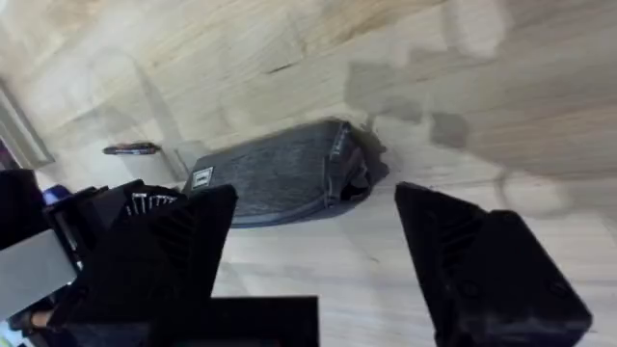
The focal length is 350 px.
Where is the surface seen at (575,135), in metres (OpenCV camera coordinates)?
(0.165, -0.021, 0.221)

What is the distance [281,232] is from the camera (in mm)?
421

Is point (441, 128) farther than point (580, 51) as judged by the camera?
Yes

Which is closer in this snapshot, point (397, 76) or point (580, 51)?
point (580, 51)

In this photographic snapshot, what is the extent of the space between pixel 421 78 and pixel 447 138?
49 millimetres

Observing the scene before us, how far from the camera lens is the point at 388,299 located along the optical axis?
378 mm

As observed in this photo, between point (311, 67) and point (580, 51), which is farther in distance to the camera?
point (311, 67)

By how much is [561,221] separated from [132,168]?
21.26 inches

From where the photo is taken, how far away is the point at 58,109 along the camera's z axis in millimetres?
582

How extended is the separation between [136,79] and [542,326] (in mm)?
463

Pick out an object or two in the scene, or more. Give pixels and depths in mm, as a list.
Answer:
- dark pen (130,148): 502 mm

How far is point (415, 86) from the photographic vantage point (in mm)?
260

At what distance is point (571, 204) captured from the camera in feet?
0.791

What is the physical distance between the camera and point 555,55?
20.8cm

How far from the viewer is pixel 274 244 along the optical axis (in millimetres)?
439

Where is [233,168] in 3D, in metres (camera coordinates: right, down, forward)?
(-0.075, 0.000, 0.337)

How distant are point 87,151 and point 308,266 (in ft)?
1.444

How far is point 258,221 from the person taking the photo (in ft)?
0.921
